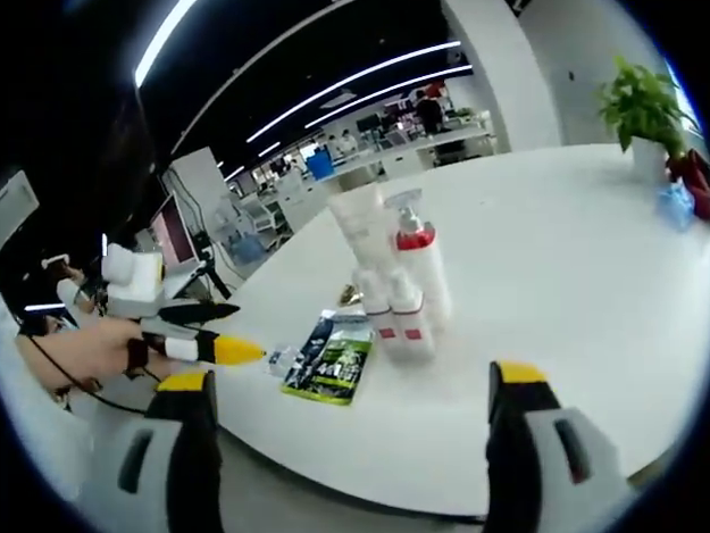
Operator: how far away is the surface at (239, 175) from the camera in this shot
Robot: Around 4881 millimeters
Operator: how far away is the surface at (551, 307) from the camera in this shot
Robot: Around 212 millimeters
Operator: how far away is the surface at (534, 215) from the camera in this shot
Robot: Around 380 millimeters
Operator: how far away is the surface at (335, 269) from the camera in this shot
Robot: Around 530 millimeters
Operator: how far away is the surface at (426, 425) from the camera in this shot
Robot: Around 179 millimeters
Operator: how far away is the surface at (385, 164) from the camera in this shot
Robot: Around 2282 millimeters
